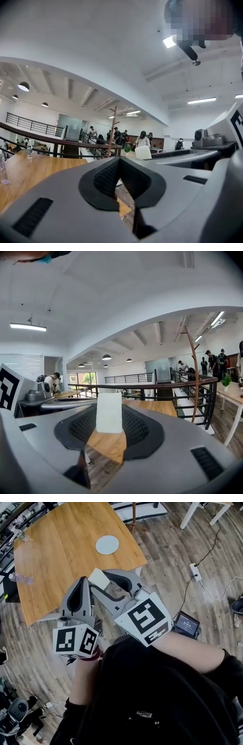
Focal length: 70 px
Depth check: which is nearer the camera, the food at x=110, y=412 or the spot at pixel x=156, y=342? The food at x=110, y=412.
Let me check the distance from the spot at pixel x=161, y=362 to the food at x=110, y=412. Around 6.7 m.
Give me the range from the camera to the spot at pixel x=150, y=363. Around 6.2 m.
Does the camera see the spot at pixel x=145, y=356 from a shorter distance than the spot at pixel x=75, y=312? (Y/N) N.
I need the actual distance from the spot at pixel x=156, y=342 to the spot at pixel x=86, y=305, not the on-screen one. Around 5.5 m.
